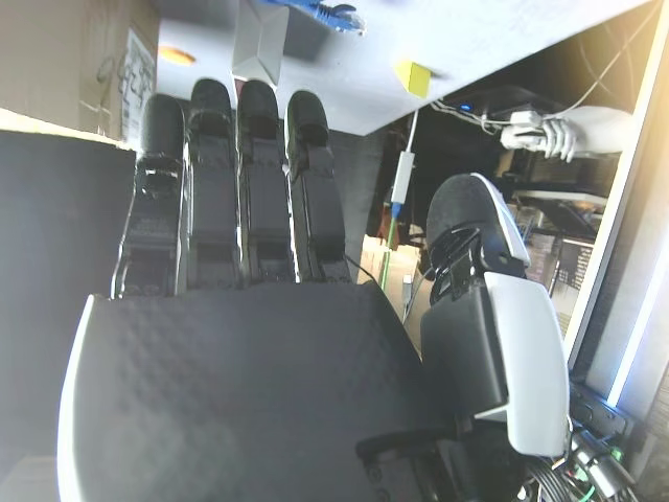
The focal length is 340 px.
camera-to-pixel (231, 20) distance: 0.311 m
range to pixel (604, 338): 0.364 m
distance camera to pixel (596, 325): 0.376 m
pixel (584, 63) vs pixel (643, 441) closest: pixel (643, 441)
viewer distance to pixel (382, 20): 0.269 m
